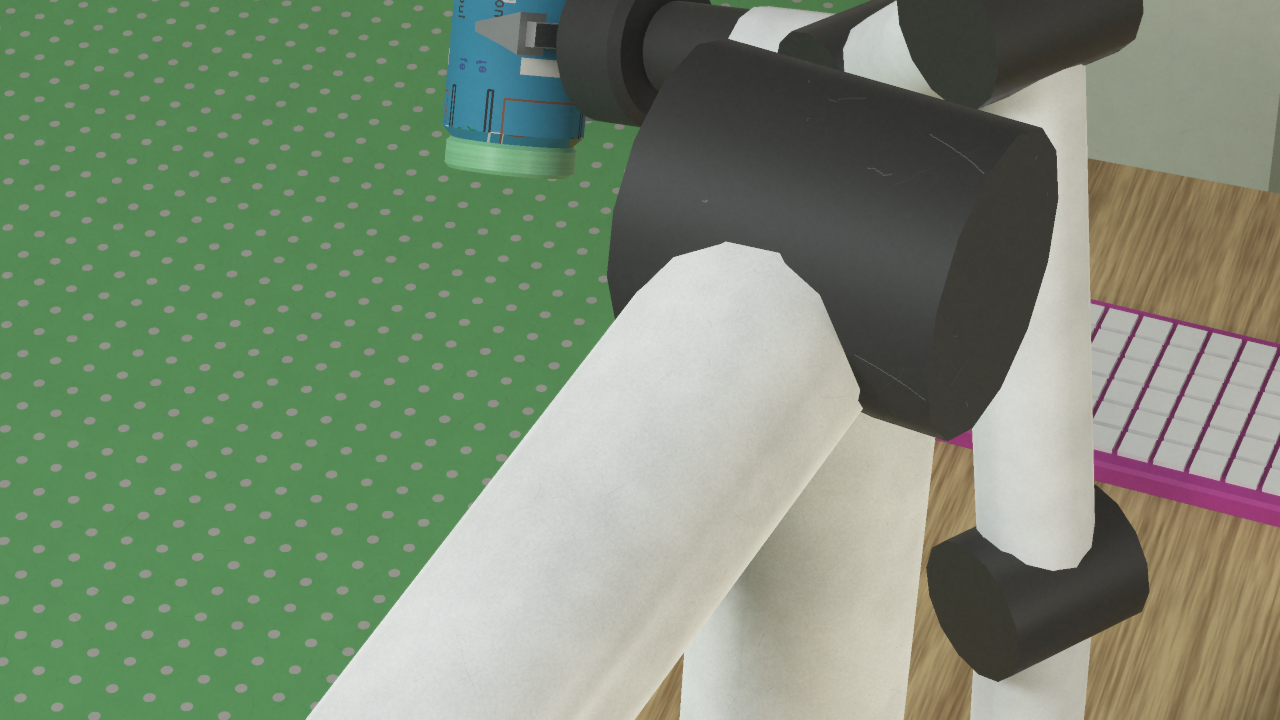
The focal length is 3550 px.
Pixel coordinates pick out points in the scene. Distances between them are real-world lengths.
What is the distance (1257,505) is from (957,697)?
20.1cm

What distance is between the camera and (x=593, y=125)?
10.459 ft

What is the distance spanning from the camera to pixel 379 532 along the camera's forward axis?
2.773 m

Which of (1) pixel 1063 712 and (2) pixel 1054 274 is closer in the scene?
(2) pixel 1054 274

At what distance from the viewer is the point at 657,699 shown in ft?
5.613

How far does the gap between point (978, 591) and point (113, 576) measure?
138.5 cm

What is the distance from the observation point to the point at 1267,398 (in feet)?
6.070

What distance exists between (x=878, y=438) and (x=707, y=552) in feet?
0.283

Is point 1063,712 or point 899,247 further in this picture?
point 1063,712

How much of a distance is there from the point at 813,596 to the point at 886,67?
44.2 centimetres

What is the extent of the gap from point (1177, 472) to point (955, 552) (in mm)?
368

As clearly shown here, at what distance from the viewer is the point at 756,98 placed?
3.361 feet

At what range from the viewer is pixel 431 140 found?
317.4 cm

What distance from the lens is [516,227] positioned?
3.073 m

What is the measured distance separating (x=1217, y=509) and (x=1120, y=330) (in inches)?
5.30

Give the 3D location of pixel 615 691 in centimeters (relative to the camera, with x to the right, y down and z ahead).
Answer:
(-0.7, 9.1, 97.3)

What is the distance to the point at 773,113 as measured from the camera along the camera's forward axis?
3.342 feet

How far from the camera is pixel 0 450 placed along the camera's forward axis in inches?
112.44

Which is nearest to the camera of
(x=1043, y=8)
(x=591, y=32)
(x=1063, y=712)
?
(x=1043, y=8)

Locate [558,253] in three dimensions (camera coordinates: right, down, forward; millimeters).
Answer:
(-70, -91, 3044)

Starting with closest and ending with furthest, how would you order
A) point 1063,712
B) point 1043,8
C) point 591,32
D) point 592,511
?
point 592,511 < point 1043,8 < point 1063,712 < point 591,32

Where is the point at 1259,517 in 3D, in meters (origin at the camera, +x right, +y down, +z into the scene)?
(0.313, 0.080, 1.797)
